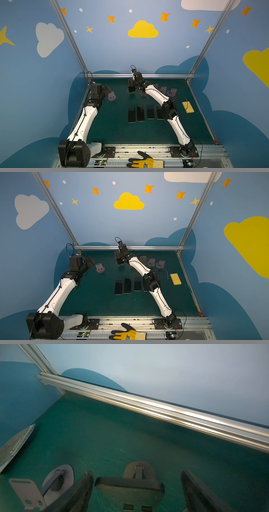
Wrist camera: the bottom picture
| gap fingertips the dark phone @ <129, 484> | 1 cm |
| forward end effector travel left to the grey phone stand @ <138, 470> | 9 cm |
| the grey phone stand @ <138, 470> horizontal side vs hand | right |
